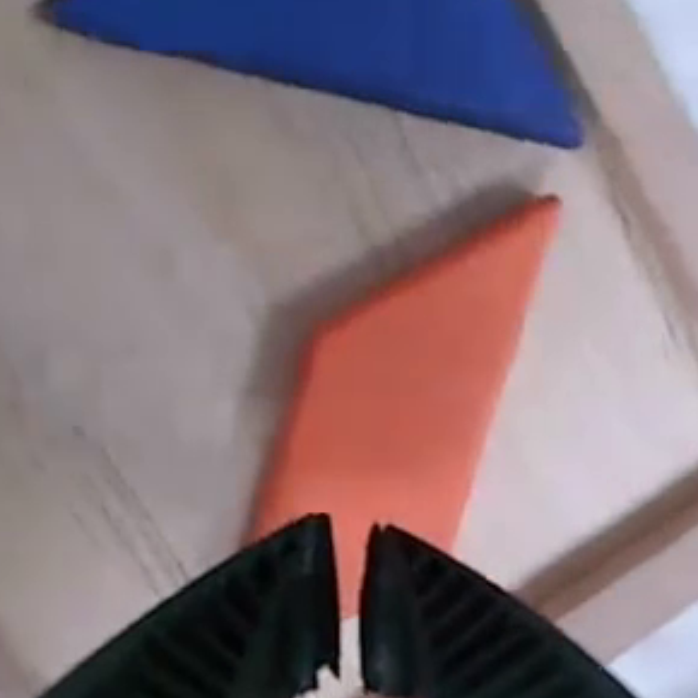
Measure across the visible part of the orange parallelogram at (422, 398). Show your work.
Actual span ≈ 2.7 cm
Edges: (302, 360), (494, 422)
Apparent span = sqrt((494 - 302)^2 + (422 - 360)^2) = 202 px
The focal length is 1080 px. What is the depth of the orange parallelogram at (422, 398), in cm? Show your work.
Distance from the camera = focal length * actual span / apparent span = 1080 * 2.7 / 202 = 14.4 cm
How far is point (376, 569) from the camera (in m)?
0.119
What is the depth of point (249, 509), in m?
0.144
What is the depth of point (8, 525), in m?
0.141
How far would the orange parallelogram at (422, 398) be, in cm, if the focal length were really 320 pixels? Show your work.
Distance from the camera = focal length * actual span / apparent span = 320 * 2.7 / 202 = 4.3 cm
